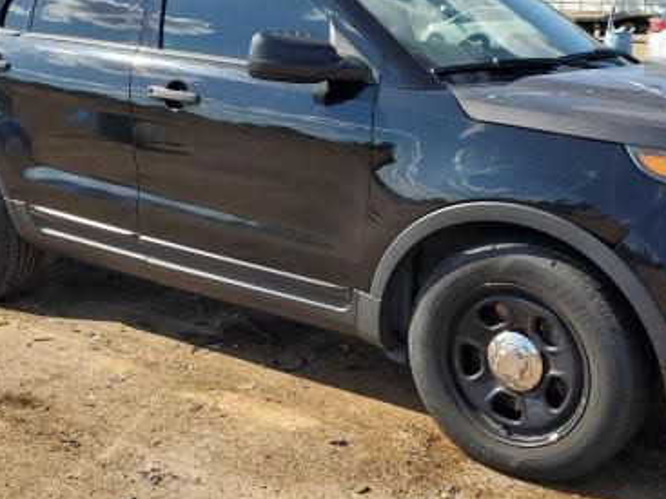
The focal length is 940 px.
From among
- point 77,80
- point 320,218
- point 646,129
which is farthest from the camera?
point 77,80

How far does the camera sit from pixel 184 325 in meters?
4.70

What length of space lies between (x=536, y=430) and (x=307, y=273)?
1.01 m

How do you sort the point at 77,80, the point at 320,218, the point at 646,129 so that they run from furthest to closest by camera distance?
the point at 77,80
the point at 320,218
the point at 646,129

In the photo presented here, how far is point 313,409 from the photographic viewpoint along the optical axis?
3753 millimetres

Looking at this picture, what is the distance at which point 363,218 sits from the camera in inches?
131

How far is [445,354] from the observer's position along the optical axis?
128 inches

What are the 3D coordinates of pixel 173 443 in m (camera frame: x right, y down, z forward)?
(-0.57, 0.70, 3.47)

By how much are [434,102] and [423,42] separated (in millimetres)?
340

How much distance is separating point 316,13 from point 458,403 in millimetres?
1503

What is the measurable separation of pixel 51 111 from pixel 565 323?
2505 mm

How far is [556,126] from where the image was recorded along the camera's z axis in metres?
2.91

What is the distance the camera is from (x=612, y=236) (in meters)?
2.78

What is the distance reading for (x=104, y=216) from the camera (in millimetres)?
4149

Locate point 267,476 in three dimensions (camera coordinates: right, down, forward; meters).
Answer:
(-0.22, 0.76, 3.23)

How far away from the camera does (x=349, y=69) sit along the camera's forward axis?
327 cm

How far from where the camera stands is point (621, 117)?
2.85 metres

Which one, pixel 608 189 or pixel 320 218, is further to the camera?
pixel 320 218

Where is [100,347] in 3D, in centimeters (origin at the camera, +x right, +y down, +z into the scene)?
(-106, 45, 441)

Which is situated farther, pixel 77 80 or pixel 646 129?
pixel 77 80

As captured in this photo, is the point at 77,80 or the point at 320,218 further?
the point at 77,80

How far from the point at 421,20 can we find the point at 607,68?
30.5 inches

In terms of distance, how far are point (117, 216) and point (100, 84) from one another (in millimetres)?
563
